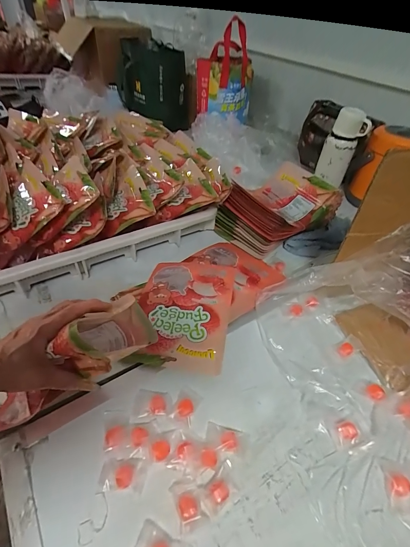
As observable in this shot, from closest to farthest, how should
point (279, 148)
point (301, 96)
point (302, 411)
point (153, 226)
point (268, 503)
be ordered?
1. point (268, 503)
2. point (302, 411)
3. point (153, 226)
4. point (279, 148)
5. point (301, 96)

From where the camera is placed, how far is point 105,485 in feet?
1.06

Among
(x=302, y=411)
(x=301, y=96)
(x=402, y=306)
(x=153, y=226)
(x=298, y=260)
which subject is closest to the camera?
(x=302, y=411)

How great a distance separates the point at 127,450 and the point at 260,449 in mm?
163

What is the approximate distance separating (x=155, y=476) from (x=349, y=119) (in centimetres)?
80.1

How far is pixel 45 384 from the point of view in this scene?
0.988 feet

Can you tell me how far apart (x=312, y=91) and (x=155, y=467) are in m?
1.37

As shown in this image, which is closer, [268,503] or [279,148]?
[268,503]

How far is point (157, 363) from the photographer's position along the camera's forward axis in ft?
1.42

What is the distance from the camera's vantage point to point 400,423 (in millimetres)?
393

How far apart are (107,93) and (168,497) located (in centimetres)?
116.3

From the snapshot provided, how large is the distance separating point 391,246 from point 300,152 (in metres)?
0.65

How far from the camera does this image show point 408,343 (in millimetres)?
475

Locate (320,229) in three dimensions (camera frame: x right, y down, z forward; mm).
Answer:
(271, -104, 683)

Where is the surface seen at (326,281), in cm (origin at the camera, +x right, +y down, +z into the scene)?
(19.6, 1.4, 47.0)

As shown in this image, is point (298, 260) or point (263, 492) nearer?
point (263, 492)

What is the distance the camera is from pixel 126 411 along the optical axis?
1.265ft

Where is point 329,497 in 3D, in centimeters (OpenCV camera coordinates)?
(14.2, 25.7, 33.4)

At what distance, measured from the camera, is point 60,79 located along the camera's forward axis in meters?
0.91

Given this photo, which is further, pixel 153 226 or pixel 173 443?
pixel 153 226

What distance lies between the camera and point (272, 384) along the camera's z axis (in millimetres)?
422

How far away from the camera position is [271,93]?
1142 mm

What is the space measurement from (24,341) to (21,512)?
181 millimetres
